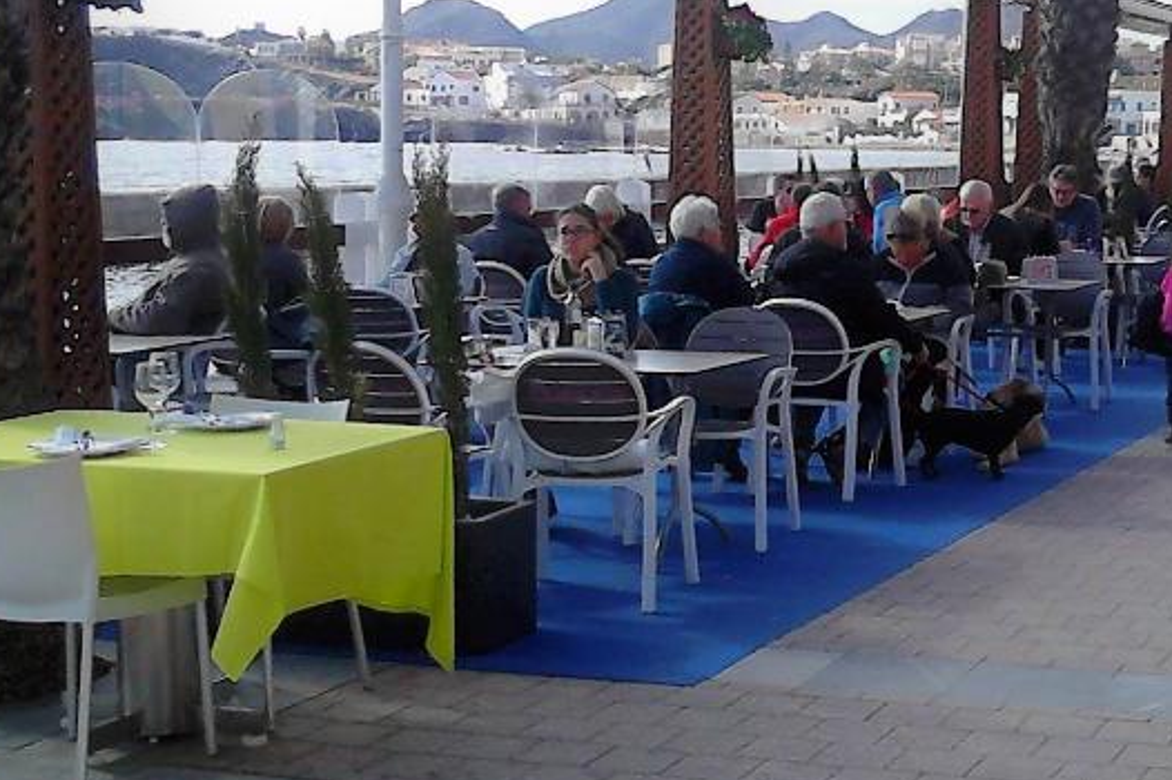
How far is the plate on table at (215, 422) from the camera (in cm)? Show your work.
Edge pixels: (153, 420), (276, 420)
Actual size ≈ 34.1 cm
Size in pixels = 276 - 153 = 123 px
Focal length ≈ 1950 px
Distance from the camera = focal length · actual size / size in pixels = 1950 · 34.1 / 123 = 540.6 cm
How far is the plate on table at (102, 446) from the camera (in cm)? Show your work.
Edge pixels: (30, 443), (158, 446)
Actual size ≈ 33.2 cm
Size in pixels = √((158 - 30)² + (446 - 443)²) = 128 px
Distance from the camera = focal length · actual size / size in pixels = 1950 · 33.2 / 128 = 505.8 cm
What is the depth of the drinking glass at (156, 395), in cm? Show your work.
Edge pixels: (159, 355), (160, 426)
Actual size ≈ 20.1 cm
Size in pixels = √((160 - 159)² + (426 - 355)²) = 71 px
Distance from the camera = focal length · actual size / size in pixels = 1950 · 20.1 / 71 = 552.0 cm
